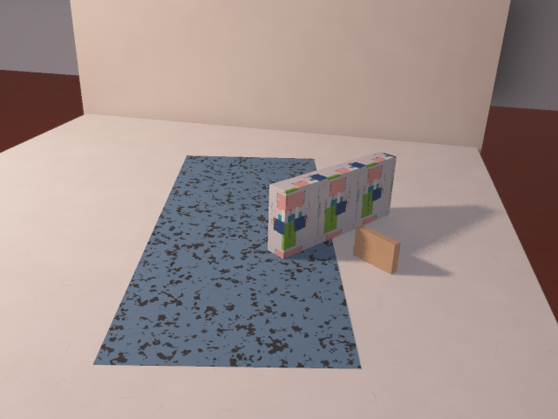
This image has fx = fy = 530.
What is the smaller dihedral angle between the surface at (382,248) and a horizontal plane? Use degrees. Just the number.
90

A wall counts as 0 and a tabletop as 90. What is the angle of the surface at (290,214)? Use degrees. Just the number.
0

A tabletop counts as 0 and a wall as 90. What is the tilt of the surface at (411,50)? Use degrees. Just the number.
90

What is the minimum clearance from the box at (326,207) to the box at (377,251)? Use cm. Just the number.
5

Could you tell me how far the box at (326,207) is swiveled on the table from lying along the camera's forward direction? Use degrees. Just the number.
47

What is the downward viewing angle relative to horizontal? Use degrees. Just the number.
24

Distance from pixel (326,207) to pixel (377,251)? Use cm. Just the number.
10

